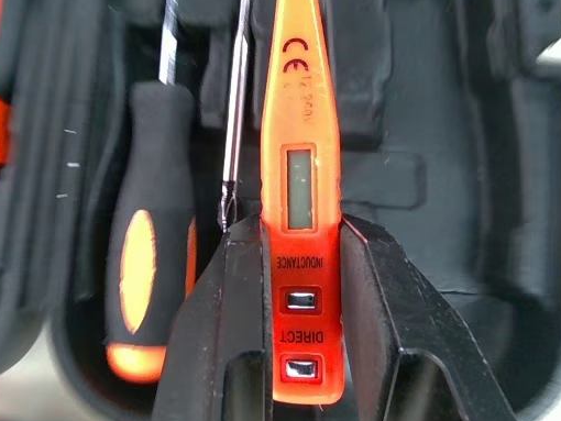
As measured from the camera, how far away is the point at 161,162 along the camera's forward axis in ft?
0.394

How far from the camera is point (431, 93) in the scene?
14.6 centimetres

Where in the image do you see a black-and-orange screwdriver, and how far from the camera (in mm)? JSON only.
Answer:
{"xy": [145, 283], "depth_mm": 112}

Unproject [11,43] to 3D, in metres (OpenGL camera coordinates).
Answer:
(-0.076, 0.047, -0.119)

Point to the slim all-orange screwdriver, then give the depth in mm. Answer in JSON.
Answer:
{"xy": [298, 161], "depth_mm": 90}

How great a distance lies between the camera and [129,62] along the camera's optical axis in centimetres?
12.8

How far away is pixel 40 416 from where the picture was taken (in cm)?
12.7

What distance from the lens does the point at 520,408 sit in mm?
112

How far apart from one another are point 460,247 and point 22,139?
13.3cm

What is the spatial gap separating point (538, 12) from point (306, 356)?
0.387 feet

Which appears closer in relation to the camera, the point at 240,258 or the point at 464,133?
the point at 240,258

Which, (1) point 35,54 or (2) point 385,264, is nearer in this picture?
(2) point 385,264

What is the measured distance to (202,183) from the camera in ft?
0.419

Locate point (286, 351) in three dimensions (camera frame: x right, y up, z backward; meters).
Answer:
(0.001, -0.029, -0.091)

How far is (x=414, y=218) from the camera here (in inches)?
5.51

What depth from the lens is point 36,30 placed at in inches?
4.78

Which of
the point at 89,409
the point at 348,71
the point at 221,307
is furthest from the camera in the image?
the point at 348,71

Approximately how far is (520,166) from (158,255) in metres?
0.106
